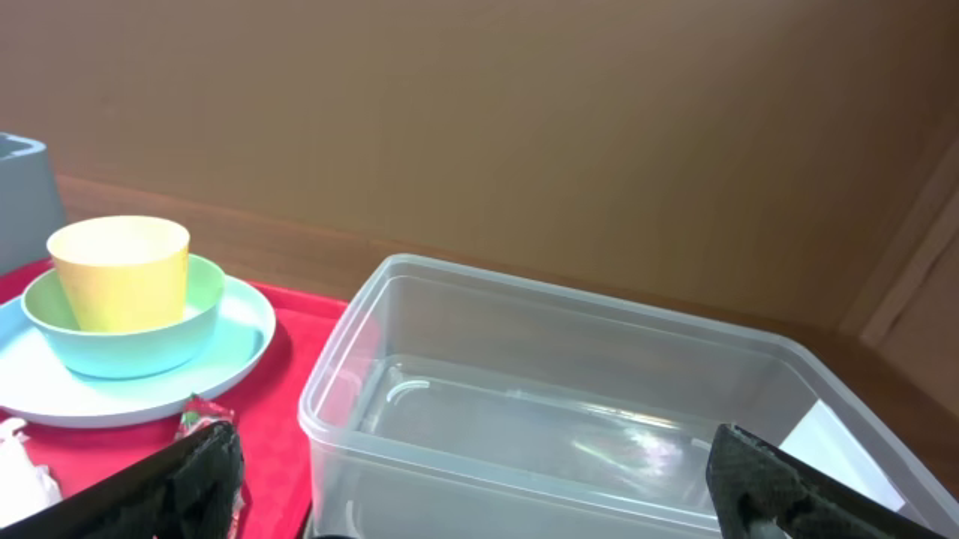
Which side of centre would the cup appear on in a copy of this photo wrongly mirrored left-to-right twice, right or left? Left.
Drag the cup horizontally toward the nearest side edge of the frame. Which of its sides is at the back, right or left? Right.
